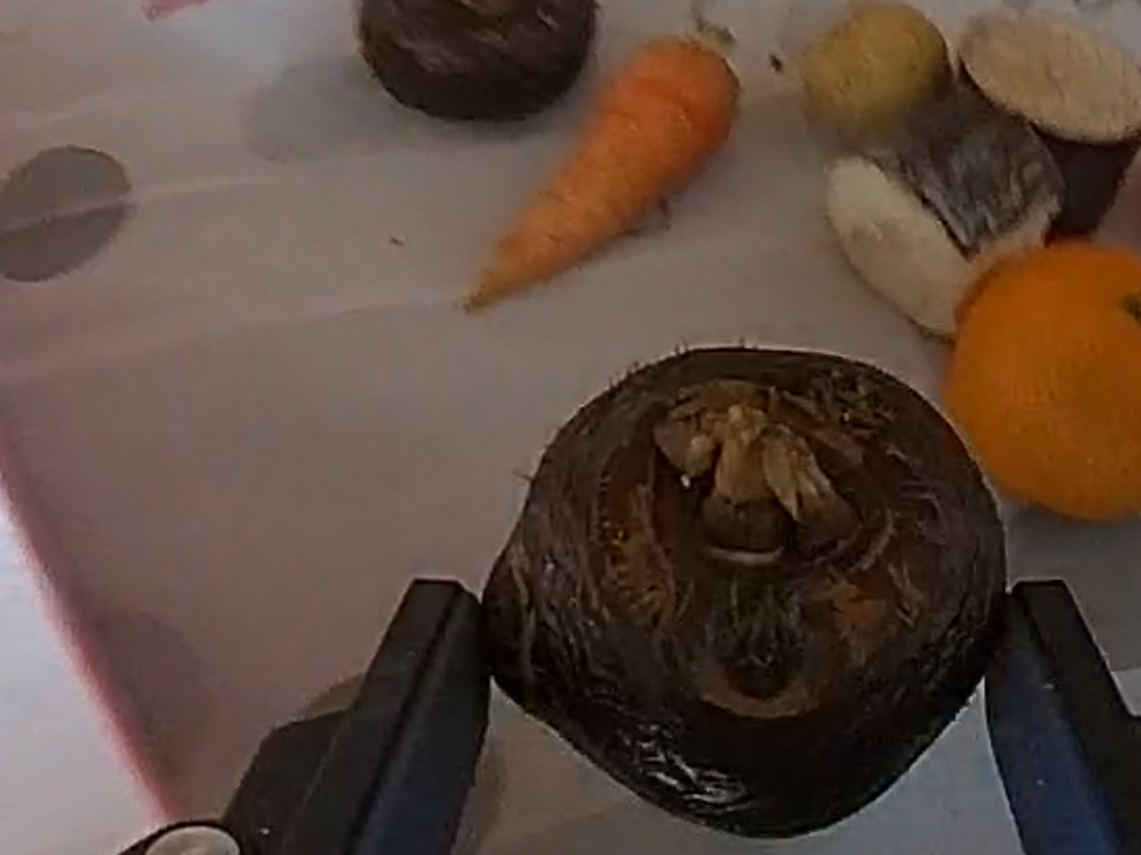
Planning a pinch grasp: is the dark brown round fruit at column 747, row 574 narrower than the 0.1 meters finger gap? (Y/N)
Y
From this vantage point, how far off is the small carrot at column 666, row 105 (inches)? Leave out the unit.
8.4
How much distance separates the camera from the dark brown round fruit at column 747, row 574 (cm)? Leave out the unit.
10.5
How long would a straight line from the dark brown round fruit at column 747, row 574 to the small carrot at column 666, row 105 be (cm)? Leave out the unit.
12.2
